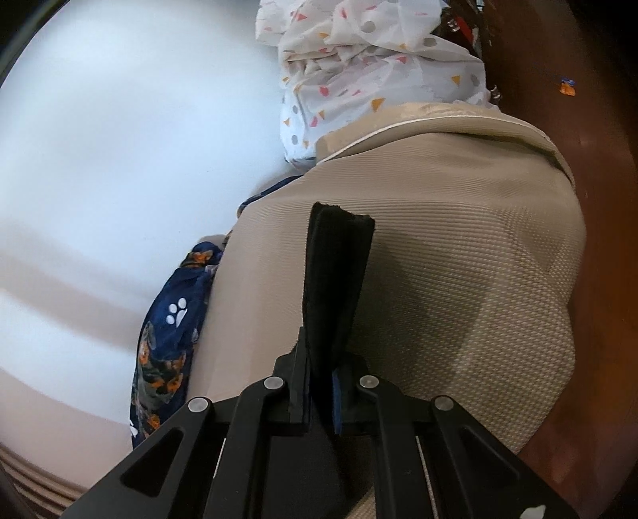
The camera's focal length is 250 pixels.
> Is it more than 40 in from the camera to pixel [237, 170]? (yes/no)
No
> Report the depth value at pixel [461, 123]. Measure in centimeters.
24.6 cm
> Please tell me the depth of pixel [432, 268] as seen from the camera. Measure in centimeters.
15.3 cm
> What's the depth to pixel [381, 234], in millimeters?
198 mm
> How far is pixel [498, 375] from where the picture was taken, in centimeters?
9.7 cm
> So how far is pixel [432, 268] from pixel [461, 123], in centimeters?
24.8 cm
